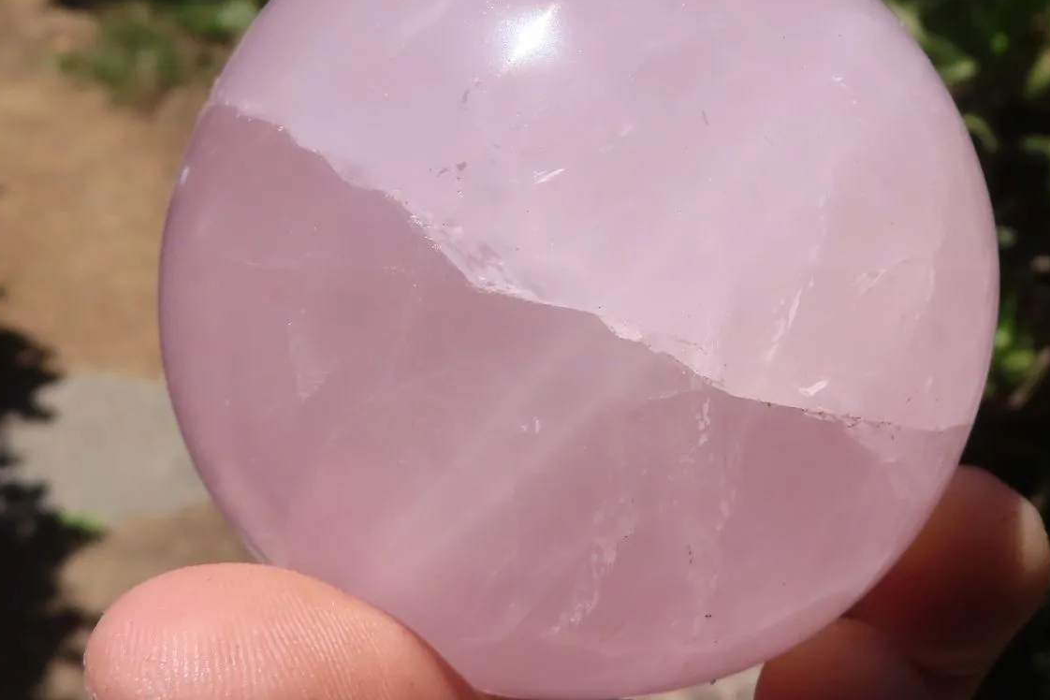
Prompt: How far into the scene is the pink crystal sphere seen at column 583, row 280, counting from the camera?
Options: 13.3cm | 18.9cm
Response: 13.3cm

